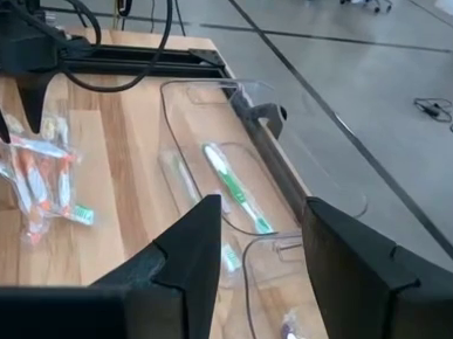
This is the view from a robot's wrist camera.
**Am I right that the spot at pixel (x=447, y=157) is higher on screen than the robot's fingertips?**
yes

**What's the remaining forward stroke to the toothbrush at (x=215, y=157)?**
413 mm

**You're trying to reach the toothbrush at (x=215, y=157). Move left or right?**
left

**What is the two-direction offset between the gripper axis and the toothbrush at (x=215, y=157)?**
27 mm to the left; 152 mm down

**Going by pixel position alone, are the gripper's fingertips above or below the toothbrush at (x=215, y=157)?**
below

